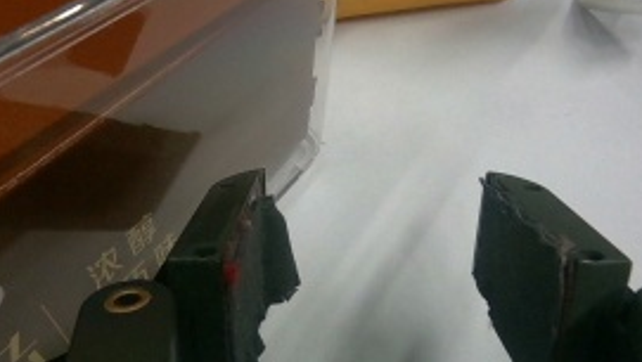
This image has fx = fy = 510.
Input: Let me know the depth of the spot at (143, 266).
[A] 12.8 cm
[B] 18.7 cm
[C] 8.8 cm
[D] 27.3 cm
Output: C
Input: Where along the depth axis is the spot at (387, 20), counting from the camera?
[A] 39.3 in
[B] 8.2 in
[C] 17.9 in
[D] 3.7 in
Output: B
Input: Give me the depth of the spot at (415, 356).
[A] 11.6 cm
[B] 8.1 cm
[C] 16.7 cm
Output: A
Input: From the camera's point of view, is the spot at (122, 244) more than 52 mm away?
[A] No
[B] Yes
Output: B
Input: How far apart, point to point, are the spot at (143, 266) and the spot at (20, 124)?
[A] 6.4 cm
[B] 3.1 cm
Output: B
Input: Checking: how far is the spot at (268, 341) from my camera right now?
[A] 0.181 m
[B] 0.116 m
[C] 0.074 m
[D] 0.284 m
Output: B
